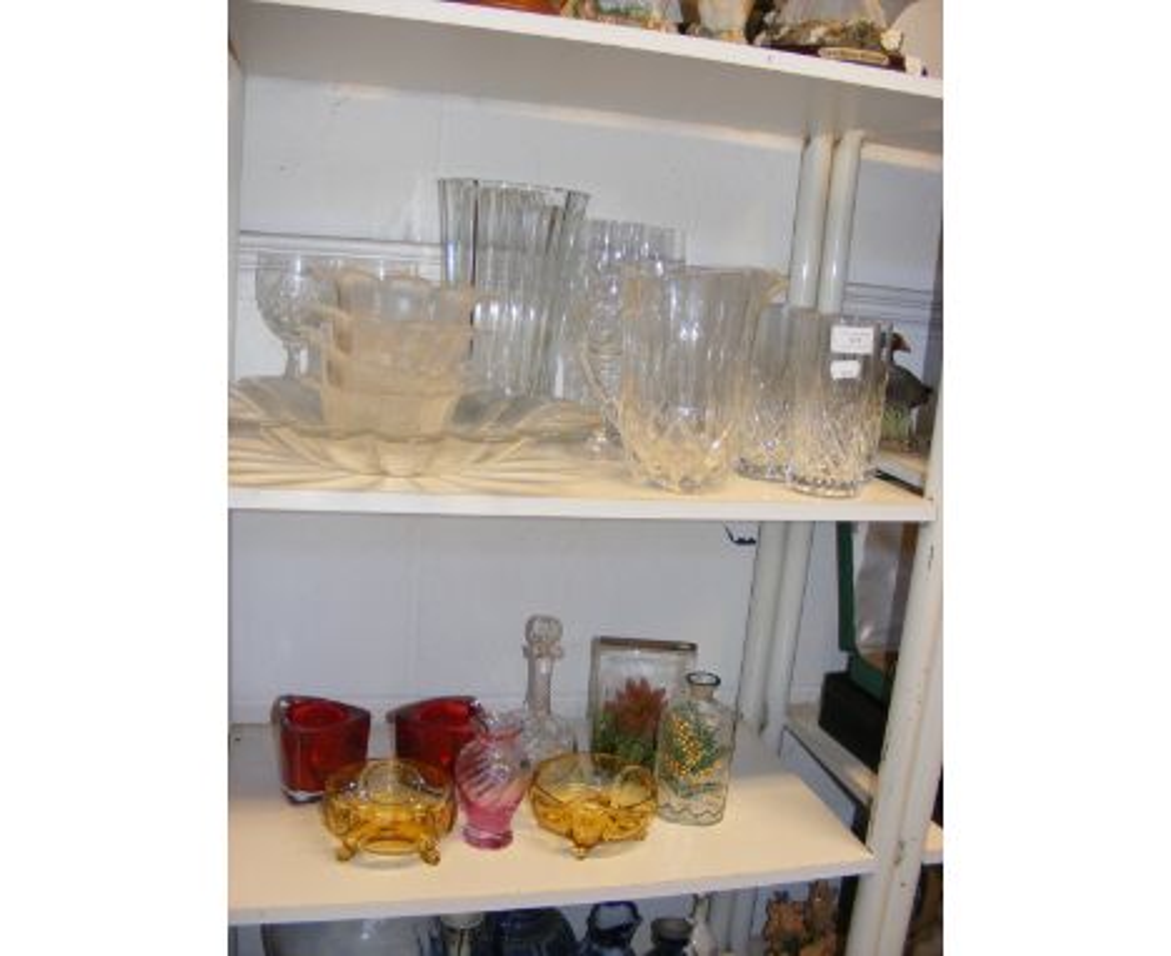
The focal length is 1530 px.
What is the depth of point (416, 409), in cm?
122.3
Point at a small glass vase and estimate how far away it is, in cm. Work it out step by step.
Position in the image: (694, 754)
Endpoints: (689, 822), (701, 671)
Size in pixels = √((701 - 689)² + (822 - 671)²) = 151 px
Real size ≈ 14.0 cm
Distance = focal length · real size / size in pixels = 1530 · 14.0 / 151 = 141.9 cm
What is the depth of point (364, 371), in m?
1.22
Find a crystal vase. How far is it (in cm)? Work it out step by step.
Position in the image: (491, 779)
Endpoints: (486, 849), (499, 714)
Size in pixels = √((499 - 486)² + (849 - 714)²) = 136 px
Real size ≈ 12.1 cm
Distance = focal length · real size / size in pixels = 1530 · 12.1 / 136 = 136.1 cm
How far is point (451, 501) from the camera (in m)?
1.20
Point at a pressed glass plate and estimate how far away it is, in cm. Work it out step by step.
Position in the image: (401, 456)
Endpoints: (231, 426), (586, 436)
Size in pixels = √((586 - 231)² + (436 - 426)²) = 355 px
Real size ≈ 29.5 cm
Distance = focal length · real size / size in pixels = 1530 · 29.5 / 355 = 127.1 cm
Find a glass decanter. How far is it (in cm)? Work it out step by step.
Position in the image: (541, 691)
Endpoints: (541, 614), (544, 759)
Size in pixels = √((544 - 541)² + (759 - 614)²) = 145 px
Real size ≈ 14.0 cm
Distance = focal length · real size / size in pixels = 1530 · 14.0 / 145 = 147.7 cm
